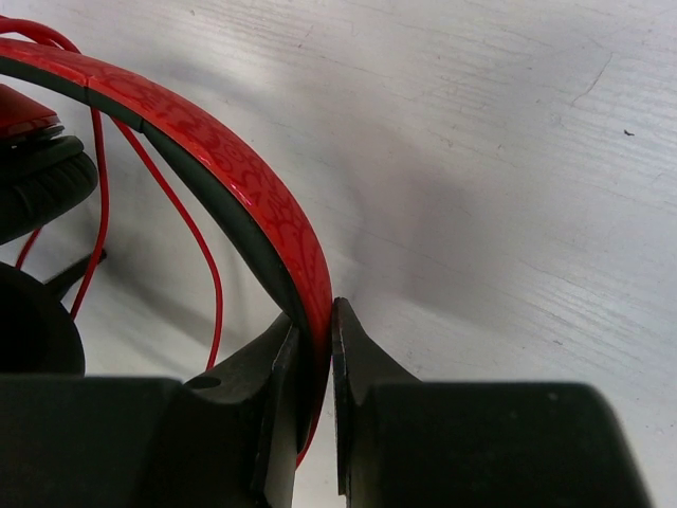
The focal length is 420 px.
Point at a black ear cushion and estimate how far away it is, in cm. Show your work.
Position in the image: (36, 198)
Edge pixels: (33, 171), (53, 218)
Span in pixels = sqrt((53 - 33)^2 + (218 - 171)^2) = 51 px
True span ≈ 1.4 cm
Distance from the camera = focal length * true span / span in pixels = 420 * 1.4 / 51 = 11.5 cm
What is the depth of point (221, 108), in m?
0.176
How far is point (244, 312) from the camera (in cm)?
21.1
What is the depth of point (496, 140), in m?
0.139
